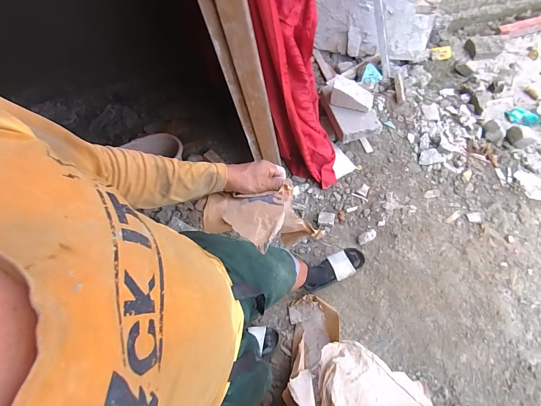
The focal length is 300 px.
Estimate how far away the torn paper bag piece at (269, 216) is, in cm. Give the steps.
Opposite edges: (203, 230), (305, 221)
Physical size ≈ 17.7 cm
Apparent size = √((305 − 203)² + (230 − 221)²) = 102 px
Depth = focal length × physical size / apparent size = 300 × 17.7 / 102 = 52.1 cm
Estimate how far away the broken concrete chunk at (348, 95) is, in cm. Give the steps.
Opposite edges: (330, 89), (373, 98)
Physical size ≈ 20.9 cm
Apparent size = √((373 − 330)² + (98 − 89)²) = 44 px
Depth = focal length × physical size / apparent size = 300 × 20.9 / 44 = 142.5 cm
